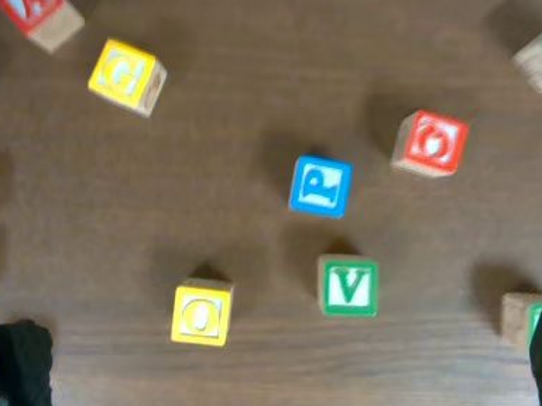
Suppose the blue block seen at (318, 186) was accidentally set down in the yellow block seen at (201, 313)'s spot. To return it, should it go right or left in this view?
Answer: right
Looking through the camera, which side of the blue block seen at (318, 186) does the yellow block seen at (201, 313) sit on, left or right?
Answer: left
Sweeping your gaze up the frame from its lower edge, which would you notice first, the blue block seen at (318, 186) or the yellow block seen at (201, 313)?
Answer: the yellow block
